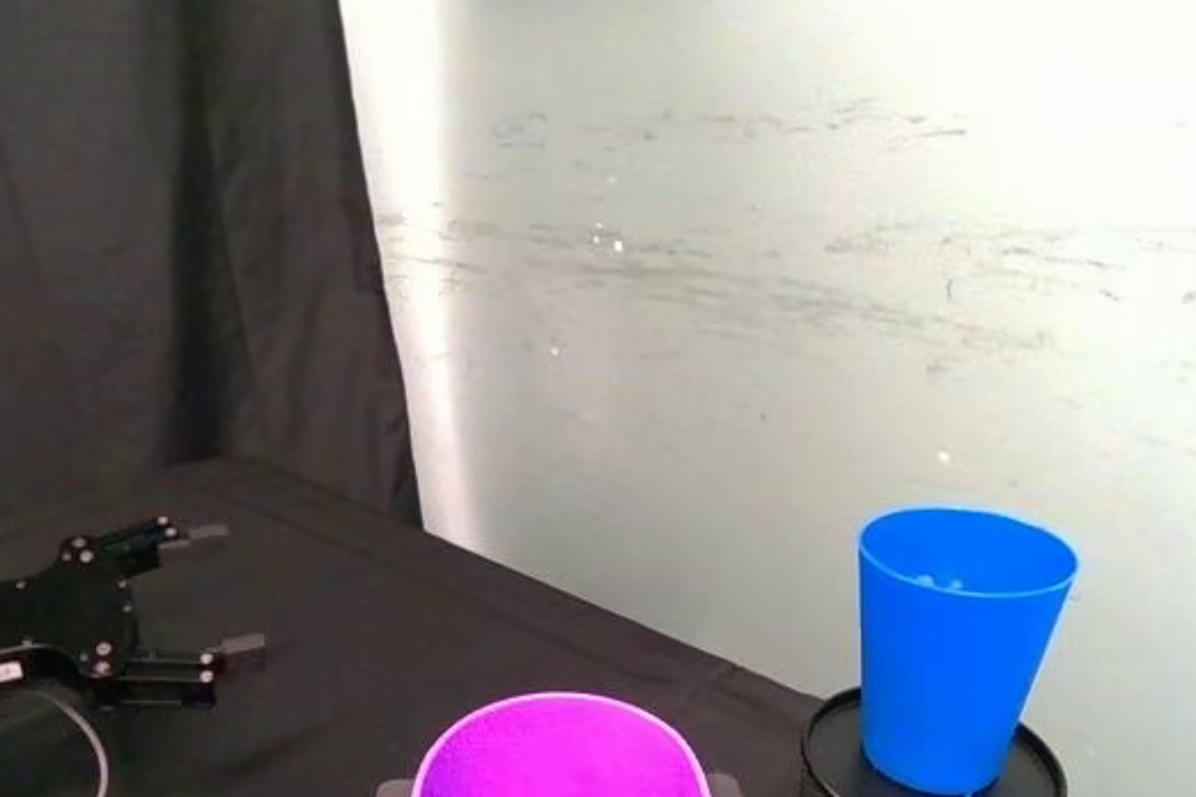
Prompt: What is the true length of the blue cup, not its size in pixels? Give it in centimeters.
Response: 10 cm

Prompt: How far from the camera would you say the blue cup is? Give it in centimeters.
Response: 31 cm

